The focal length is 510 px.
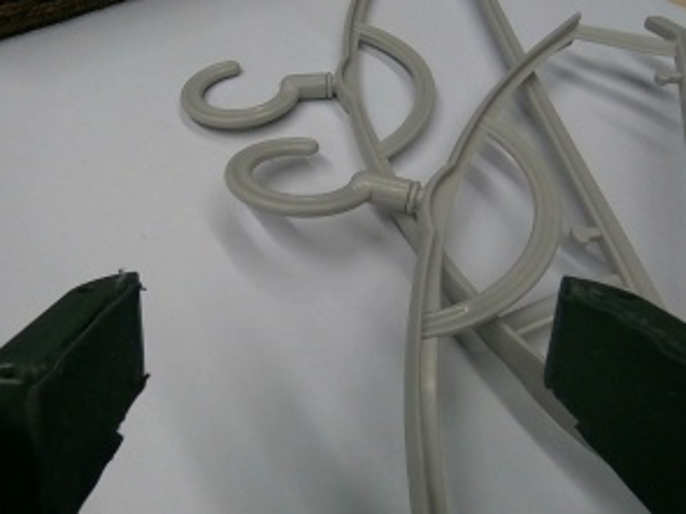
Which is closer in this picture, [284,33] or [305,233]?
[305,233]

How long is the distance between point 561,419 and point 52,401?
6.38 inches

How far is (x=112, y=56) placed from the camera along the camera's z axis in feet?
0.96

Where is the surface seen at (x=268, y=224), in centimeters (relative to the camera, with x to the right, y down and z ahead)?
(-3.4, -1.4, 22.3)

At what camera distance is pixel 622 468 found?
8.2cm

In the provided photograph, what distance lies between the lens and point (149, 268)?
0.20 metres

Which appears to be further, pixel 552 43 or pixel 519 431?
pixel 552 43

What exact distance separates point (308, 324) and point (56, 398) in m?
0.13

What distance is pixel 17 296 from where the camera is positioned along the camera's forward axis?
194mm

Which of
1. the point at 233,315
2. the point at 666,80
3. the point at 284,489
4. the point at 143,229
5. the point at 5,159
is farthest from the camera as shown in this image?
the point at 666,80

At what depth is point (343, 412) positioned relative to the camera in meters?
0.17

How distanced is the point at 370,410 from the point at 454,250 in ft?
0.26

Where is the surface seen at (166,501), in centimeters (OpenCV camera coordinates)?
(-5.5, 7.7, 15.3)

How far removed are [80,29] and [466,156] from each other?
25.6 centimetres

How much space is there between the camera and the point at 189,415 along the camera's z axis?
0.17 metres

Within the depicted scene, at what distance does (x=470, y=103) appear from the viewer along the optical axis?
0.28 metres

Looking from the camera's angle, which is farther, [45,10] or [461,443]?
[45,10]

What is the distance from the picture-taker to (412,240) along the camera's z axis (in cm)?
21.9

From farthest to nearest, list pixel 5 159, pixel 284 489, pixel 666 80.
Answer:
pixel 666 80
pixel 5 159
pixel 284 489

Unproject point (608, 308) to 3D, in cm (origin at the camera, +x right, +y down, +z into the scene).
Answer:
(4.2, 0.8, 8.5)

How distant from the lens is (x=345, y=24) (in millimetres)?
321

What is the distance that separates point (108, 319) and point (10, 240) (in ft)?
0.57

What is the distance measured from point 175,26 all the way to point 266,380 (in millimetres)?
249
